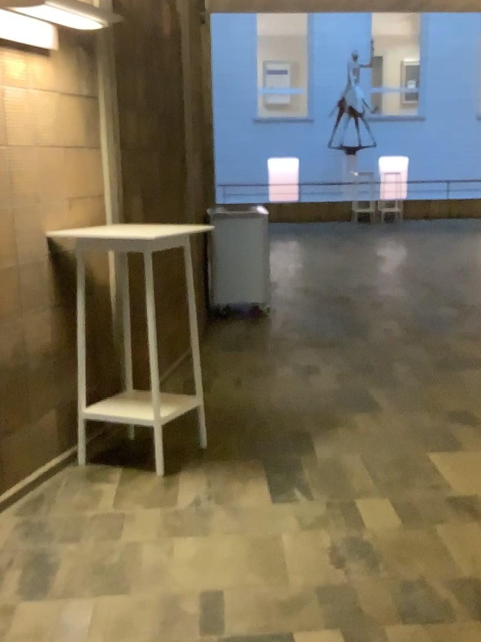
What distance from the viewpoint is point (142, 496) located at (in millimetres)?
3979

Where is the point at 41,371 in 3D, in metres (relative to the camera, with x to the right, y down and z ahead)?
(-0.95, 0.24, 4.20)

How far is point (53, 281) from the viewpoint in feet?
14.1

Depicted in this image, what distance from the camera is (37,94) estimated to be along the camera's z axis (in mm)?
4081

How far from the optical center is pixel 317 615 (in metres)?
2.90

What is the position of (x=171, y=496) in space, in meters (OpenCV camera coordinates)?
(-0.31, 0.80, 3.97)

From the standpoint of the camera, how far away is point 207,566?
3.29 meters

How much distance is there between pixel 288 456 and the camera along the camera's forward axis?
14.6ft

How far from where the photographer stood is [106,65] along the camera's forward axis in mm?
4749

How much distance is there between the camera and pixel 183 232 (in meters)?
4.39

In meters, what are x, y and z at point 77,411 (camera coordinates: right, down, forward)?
(-0.82, 0.46, 4.42)

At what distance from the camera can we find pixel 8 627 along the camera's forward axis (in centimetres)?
288

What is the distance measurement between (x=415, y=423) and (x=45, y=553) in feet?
7.54
